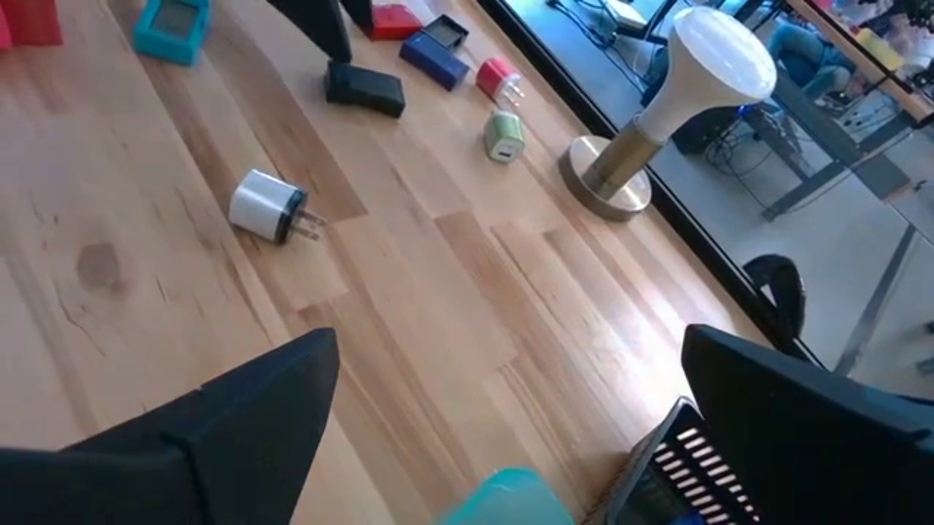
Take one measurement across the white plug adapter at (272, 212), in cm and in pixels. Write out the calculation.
Actual size ≈ 3.4 cm
Edge pixels: (262, 236), (286, 183)
Size in pixels = sqrt((286 - 262)^2 + (236 - 183)^2) = 58 px
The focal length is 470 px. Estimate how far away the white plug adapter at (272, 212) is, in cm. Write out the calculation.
Distance = focal length * actual size / size in pixels = 470 * 3.4 / 58 = 27.6 cm
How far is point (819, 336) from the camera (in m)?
2.307
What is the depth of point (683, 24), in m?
0.352
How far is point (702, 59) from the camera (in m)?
0.338
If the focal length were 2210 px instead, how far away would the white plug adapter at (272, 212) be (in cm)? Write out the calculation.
Distance = focal length * actual size / size in pixels = 2210 * 3.4 / 58 = 129.6 cm
